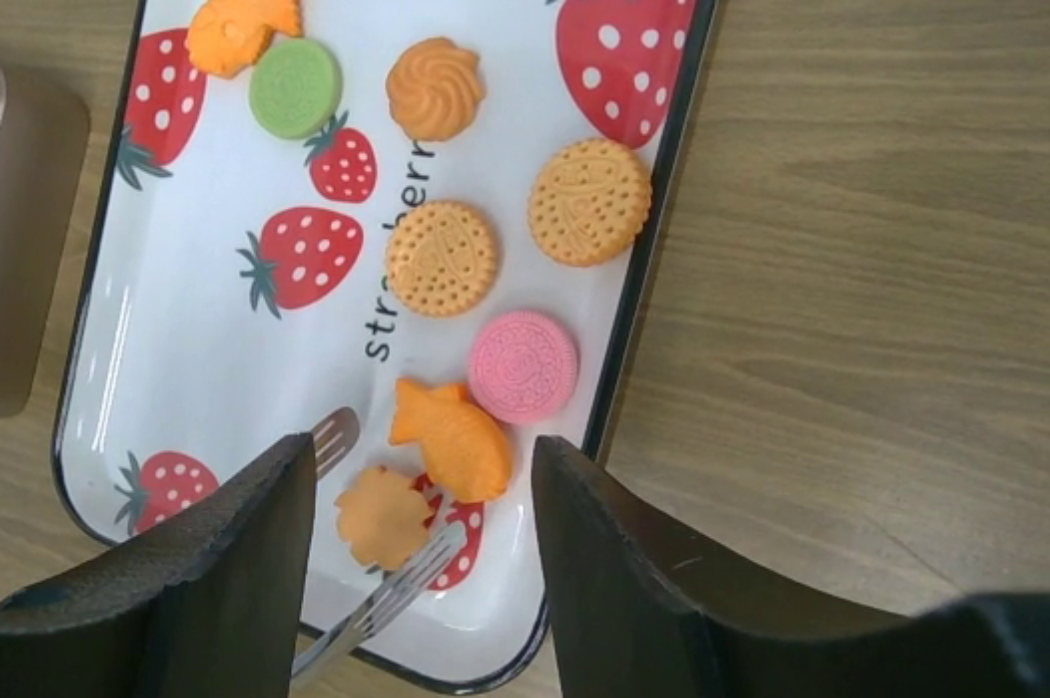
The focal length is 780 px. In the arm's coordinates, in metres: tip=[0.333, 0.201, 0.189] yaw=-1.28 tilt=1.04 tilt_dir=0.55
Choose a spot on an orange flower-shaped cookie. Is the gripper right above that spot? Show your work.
Orange flower-shaped cookie: at (382, 523)
Spot straight below the gripper: (591, 469)
Offset right in the image ≈ -0.083 m
Offset up in the image ≈ -0.022 m
Image right, in the arm's axes = (cos(yaw), sin(yaw)) = (cos(-1.28), sin(-1.28)) = (0.287, -0.958)
Image up, in the arm's axes = (-sin(yaw), cos(yaw)) = (0.958, 0.287)
Move = offset right * image right + offset up * image up = -0.083 * (0.287, -0.958) + (-0.022) * (0.958, 0.287) = (-0.045, 0.073) m
Goal = tip + move = (0.333, 0.201) + (-0.045, 0.073) = (0.288, 0.274) m
Length of the move = sqrt((-0.045)^2 + 0.073^2) = 0.086 m
Lined up (within 0.02 m)? 0.086 >= 0.02, so no
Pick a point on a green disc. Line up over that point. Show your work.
Green disc: at (298, 72)
Spot straight below the gripper: (591, 469)
Offset right in the image ≈ -0.120 m
Offset up in the image ≈ 0.175 m
Image right, in the arm's axes = (cos(yaw), sin(yaw)) = (cos(-1.28), sin(-1.28)) = (0.287, -0.958)
Image up, in the arm's axes = (-sin(yaw), cos(yaw)) = (0.958, 0.287)
Move = offset right * image right + offset up * image up = -0.120 * (0.287, -0.958) + 0.175 * (0.958, 0.287) = (0.133, 0.165) m
Goal = tip + move = (0.333, 0.201) + (0.133, 0.165) = (0.466, 0.366) m
Length of the move = sqrt(0.133^2 + 0.165^2) = 0.212 m
Lined up to begin with (within 0.02 m)? 0.212 >= 0.02, so no
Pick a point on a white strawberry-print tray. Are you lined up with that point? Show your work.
White strawberry-print tray: at (196, 363)
Spot straight below the gripper: (591, 469)
Offset right in the image ≈ -0.186 m
Offset up in the image ≈ 0.049 m
Image right, in the arm's axes = (cos(yaw), sin(yaw)) = (cos(-1.28), sin(-1.28)) = (0.287, -0.958)
Image up, in the arm's axes = (-sin(yaw), cos(yaw)) = (0.958, 0.287)
Move = offset right * image right + offset up * image up = -0.186 * (0.287, -0.958) + 0.049 * (0.958, 0.287) = (-0.006, 0.192) m
Goal = tip + move = (0.333, 0.201) + (-0.006, 0.192) = (0.327, 0.393) m
Length of the move = sqrt((-0.006)^2 + 0.192^2) = 0.192 m
Lined up (within 0.02 m)? 0.192 >= 0.02, so no
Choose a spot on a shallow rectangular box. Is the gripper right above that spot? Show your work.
Shallow rectangular box: at (26, 162)
Spot straight below the gripper: (591, 469)
Offset right in the image ≈ -0.261 m
Offset up in the image ≈ 0.148 m
Image right, in the arm's axes = (cos(yaw), sin(yaw)) = (cos(-1.28), sin(-1.28)) = (0.287, -0.958)
Image up, in the arm's axes = (-sin(yaw), cos(yaw)) = (0.958, 0.287)
Move = offset right * image right + offset up * image up = -0.261 * (0.287, -0.958) + 0.148 * (0.958, 0.287) = (0.067, 0.293) m
Goal = tip + move = (0.333, 0.201) + (0.067, 0.293) = (0.400, 0.494) m
Length of the move = sqrt(0.067^2 + 0.293^2) = 0.301 m
Lined up (within 0.02 m)? 0.301 >= 0.02, so no
